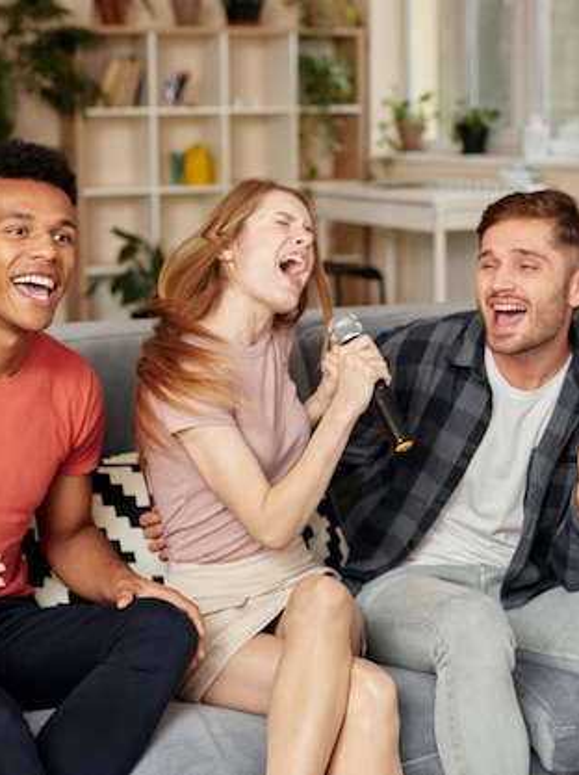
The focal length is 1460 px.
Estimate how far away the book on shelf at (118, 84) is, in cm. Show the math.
Edge pixels: (122, 56), (122, 106)
Actual span: about 21.5 cm
Apparent span = 106 - 56 = 50 px
Distance = focal length * actual span / apparent span = 1460 * 21.5 / 50 = 627.8 cm
